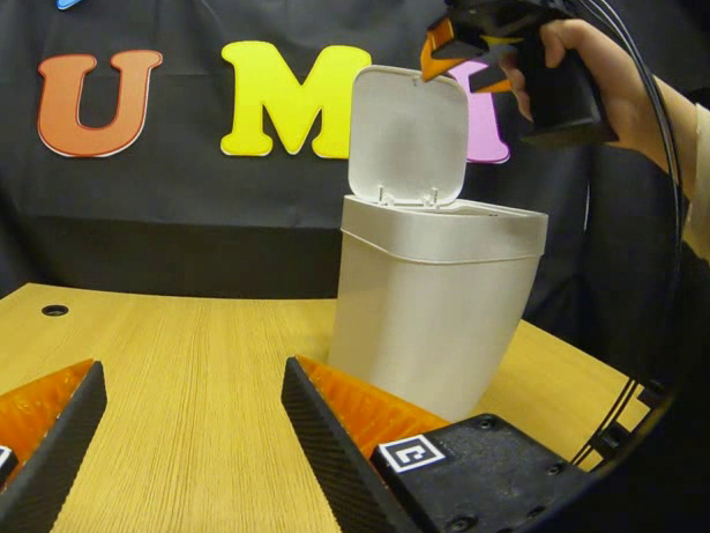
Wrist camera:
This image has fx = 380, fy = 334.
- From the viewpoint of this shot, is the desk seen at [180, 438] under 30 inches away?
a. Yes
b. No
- a.
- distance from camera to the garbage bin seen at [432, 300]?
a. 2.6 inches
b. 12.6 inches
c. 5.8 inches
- b.
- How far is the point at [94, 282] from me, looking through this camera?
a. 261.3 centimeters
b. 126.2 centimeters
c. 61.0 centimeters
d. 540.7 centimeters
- c.
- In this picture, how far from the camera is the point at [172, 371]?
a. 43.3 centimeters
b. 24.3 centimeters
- a.
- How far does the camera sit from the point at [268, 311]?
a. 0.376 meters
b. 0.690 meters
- b.
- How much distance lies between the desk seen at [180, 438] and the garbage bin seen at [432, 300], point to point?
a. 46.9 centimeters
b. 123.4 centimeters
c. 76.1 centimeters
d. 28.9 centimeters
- d.
